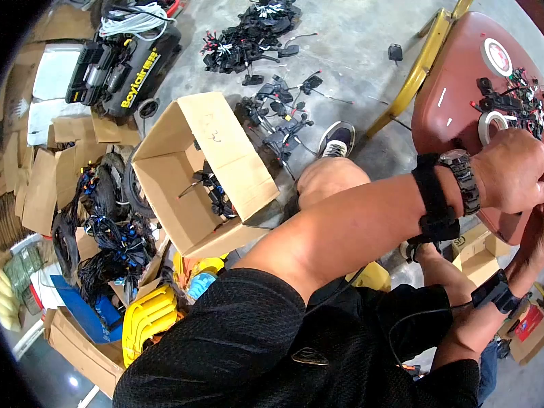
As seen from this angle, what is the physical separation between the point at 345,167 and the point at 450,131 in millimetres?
166

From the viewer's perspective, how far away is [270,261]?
0.187 metres

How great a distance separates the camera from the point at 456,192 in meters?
0.126

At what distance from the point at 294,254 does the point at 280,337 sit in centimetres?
8.1

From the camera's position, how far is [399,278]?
74.4 cm

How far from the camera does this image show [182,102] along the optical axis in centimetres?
49.9

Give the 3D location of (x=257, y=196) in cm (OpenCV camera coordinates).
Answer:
(-3.8, -1.9, 56.7)

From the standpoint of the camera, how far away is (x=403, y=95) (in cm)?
27.7

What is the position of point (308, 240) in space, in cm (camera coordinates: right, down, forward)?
(3.4, 3.5, 19.6)

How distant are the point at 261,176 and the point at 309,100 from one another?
33.0 cm

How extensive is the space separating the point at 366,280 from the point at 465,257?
23.72 inches

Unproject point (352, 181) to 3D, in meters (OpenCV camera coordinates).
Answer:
(0.099, -0.028, 0.244)

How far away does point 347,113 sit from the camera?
64.0 cm

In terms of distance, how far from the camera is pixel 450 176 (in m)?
0.135

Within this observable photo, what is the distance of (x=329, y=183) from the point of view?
255mm

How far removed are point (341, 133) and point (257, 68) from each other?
0.414 metres

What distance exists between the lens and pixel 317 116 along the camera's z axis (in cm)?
67.1
